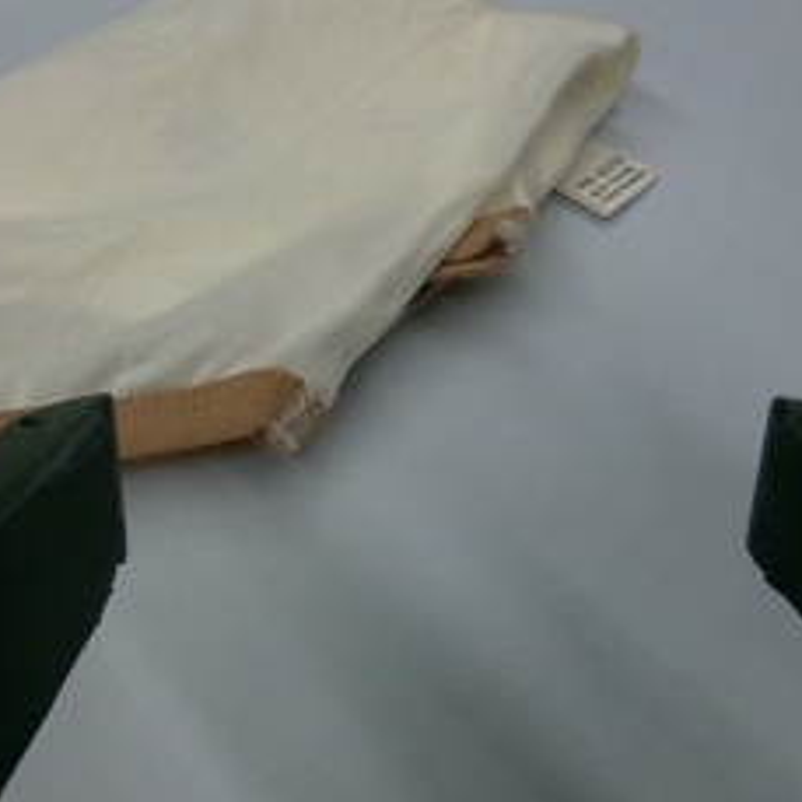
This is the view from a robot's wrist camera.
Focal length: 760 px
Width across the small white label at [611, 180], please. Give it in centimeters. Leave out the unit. 1.6
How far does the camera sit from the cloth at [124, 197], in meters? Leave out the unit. 0.198
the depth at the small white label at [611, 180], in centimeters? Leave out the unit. 17.9
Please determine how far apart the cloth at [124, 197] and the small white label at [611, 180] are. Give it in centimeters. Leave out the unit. 12.2
